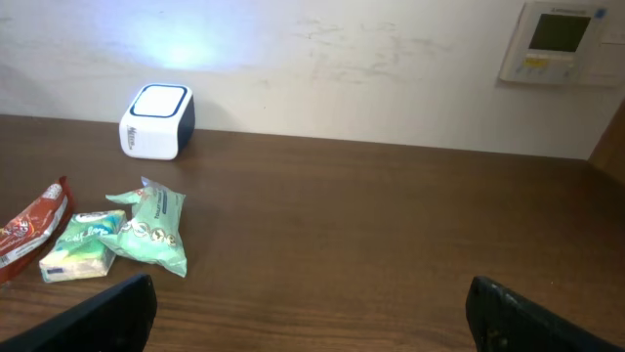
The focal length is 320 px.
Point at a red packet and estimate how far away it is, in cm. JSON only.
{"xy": [26, 231], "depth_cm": 30.5}
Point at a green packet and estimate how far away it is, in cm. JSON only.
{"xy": [146, 242], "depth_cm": 29.7}
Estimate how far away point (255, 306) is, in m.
0.284
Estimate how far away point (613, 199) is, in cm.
50.3
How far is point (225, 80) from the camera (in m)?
0.582
